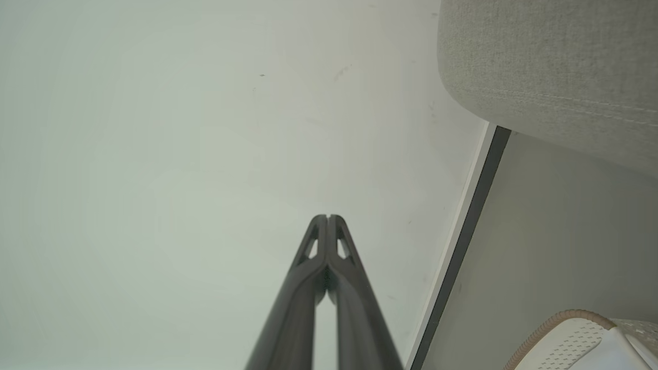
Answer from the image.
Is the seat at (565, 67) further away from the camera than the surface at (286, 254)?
nope
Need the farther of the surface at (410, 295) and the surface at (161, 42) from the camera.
surface at (410, 295)
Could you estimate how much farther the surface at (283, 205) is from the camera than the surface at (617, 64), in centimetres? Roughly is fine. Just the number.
55
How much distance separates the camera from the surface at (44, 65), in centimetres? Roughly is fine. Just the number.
54
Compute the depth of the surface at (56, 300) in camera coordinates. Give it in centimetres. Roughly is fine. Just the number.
75
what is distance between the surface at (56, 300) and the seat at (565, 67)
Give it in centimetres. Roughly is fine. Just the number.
122
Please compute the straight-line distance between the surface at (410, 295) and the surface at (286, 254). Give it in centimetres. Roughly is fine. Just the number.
42
